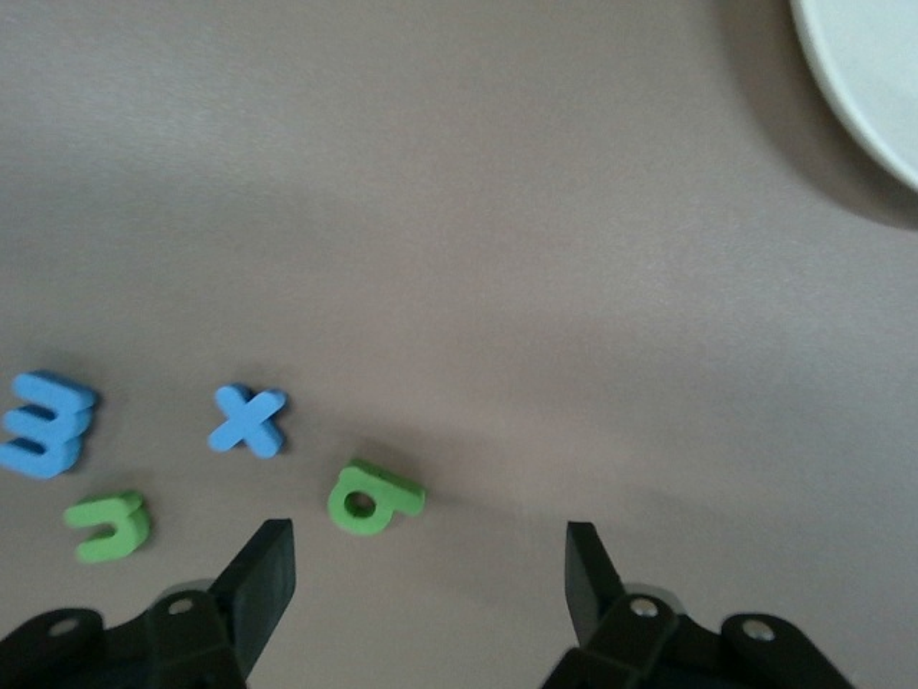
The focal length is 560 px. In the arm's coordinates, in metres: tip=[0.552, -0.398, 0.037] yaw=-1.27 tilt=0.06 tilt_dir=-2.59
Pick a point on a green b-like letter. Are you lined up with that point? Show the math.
Green b-like letter: pixel (367, 494)
Spot straight below the gripper: (434, 499)
Offset right in the image ~ -0.024 m
Offset up in the image ~ 0.003 m
Image right, in the arm's axes = (cos(yaw), sin(yaw)) = (cos(-1.27), sin(-1.27)) = (0.296, -0.955)
Image up, in the arm's axes = (-sin(yaw), cos(yaw)) = (0.955, 0.296)
Move = offset right * image right + offset up * image up = -0.024 * (0.296, -0.955) + 0.003 * (0.955, 0.296) = (-0.004, 0.024) m
Target = tip + move = (0.552, -0.398) + (-0.004, 0.024) = (0.548, -0.374) m
Distance to move = sqrt((-0.004)**2 + 0.024**2) = 0.024 m
Lined up (within 0.02 m)? 0.024 >= 0.02, so no
